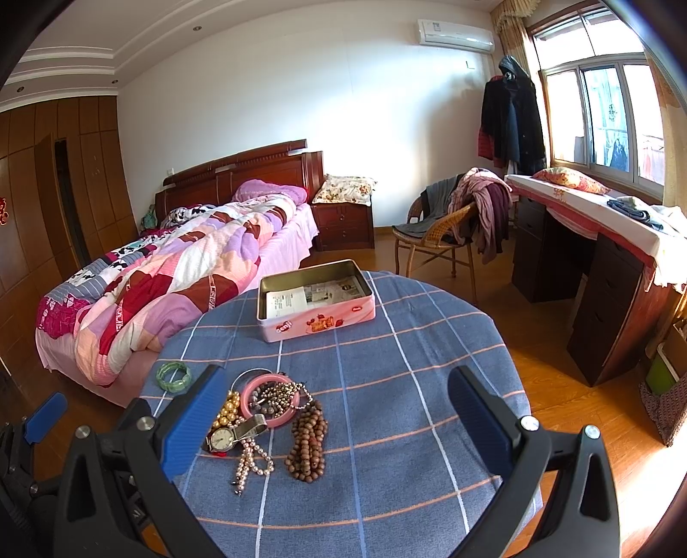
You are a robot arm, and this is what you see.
Q: Estimate the distance from the camera to the surface at (294, 156). Measure in centimeters. Just the number.
A: 221
Q: Estimate the distance from the camera to the surface at (271, 369). Measure in centimeters. Just the number.
A: 37
Q: Estimate the distance from the camera to the surface at (238, 455). Measure in centimeters. Just the number.
A: 24
